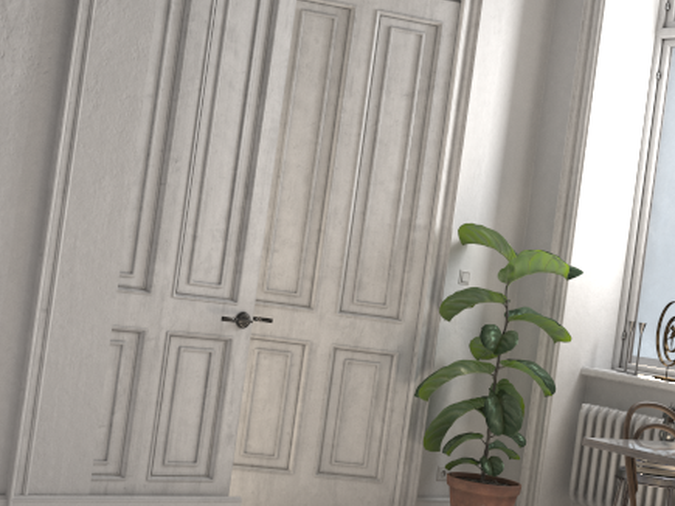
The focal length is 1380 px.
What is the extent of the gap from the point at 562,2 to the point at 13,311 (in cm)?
369

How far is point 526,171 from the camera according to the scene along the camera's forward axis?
7.78 metres

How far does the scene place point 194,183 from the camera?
6.43 m

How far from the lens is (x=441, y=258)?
7377mm

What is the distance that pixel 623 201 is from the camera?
7.77 metres

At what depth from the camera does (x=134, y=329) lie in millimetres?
6258

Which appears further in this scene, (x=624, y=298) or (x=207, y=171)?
(x=624, y=298)

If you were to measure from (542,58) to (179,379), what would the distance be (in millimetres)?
2882

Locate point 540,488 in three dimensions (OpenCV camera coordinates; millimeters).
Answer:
(1107, 1281, 7507)

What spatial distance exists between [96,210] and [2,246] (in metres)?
0.47

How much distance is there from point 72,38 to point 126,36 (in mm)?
291

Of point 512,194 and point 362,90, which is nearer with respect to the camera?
point 362,90

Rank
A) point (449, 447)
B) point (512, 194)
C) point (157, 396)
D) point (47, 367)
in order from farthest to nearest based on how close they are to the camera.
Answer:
point (512, 194) → point (449, 447) → point (157, 396) → point (47, 367)

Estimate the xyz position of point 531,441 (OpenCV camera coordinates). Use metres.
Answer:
(1.06, 1.03, 7.56)

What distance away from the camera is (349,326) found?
7.24 metres

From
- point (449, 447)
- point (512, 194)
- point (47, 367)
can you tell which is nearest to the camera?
point (47, 367)

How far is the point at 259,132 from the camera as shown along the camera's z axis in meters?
6.62

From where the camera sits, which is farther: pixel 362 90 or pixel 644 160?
pixel 644 160

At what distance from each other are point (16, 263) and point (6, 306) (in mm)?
188

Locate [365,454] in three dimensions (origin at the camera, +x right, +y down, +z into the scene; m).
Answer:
(0.15, 1.07, 7.30)

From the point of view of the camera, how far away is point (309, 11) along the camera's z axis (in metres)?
7.16

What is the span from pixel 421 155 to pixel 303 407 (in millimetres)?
1474

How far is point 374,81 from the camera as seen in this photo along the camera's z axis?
23.9 ft
